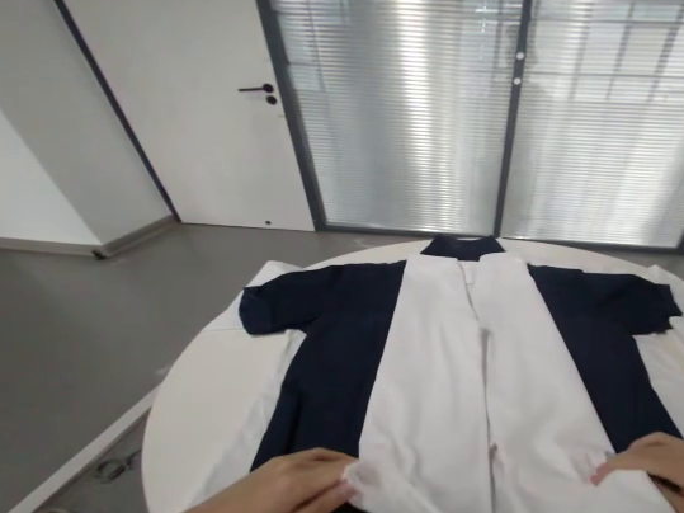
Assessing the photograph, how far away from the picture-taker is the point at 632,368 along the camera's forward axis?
0.404 meters

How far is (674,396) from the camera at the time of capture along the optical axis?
351 mm

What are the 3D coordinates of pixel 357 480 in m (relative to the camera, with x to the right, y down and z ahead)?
(0.009, 0.201, 0.261)

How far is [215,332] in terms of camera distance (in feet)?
2.032

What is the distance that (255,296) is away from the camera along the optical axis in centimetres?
68.6

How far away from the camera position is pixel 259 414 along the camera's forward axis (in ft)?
1.483

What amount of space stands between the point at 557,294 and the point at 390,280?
10.76 inches

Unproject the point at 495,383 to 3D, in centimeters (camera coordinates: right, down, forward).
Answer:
(16.6, 18.5, 40.2)

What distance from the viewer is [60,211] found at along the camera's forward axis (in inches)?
102.83

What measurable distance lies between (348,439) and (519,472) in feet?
0.559

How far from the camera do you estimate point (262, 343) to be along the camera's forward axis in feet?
1.881

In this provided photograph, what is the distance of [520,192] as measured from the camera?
4.286 m

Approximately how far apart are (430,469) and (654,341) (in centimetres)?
36.5

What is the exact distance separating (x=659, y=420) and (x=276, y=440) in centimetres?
40.1

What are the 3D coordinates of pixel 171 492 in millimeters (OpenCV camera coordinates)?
(-148, 281, 390)

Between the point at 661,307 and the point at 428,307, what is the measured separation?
0.351 metres

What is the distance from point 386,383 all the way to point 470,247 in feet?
1.252

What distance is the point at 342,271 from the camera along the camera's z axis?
723 mm
